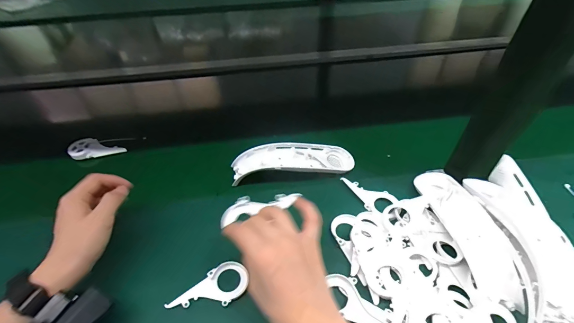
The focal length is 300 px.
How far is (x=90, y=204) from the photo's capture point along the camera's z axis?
0.345 metres

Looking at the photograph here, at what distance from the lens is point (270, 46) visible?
184.0 cm

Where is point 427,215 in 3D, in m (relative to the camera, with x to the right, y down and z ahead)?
(0.187, 0.072, 0.394)

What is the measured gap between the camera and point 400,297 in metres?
0.329

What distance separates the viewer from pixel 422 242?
14.62 inches

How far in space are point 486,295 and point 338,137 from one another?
0.350m

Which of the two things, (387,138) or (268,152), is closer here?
(268,152)

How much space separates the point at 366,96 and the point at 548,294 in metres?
1.033

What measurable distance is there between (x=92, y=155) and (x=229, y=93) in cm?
61.8

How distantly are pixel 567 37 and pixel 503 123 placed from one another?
0.109m

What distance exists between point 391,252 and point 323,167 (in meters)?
0.171

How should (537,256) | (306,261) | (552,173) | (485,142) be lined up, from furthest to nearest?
(552,173)
(485,142)
(537,256)
(306,261)

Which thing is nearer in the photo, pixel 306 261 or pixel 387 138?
pixel 306 261

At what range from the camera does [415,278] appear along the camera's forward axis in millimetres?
343

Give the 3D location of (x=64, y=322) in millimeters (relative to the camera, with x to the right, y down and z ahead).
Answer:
(-207, 150, 276)

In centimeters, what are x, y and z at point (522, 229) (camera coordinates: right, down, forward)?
(26.1, 7.5, 32.8)

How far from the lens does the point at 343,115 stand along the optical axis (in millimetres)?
1299

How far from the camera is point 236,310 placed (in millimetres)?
332

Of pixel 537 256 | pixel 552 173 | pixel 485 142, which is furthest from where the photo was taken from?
pixel 552 173

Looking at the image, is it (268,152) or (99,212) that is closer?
(99,212)

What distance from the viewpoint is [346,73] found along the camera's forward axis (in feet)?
4.168

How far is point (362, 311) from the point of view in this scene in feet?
1.056

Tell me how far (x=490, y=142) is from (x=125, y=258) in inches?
19.70
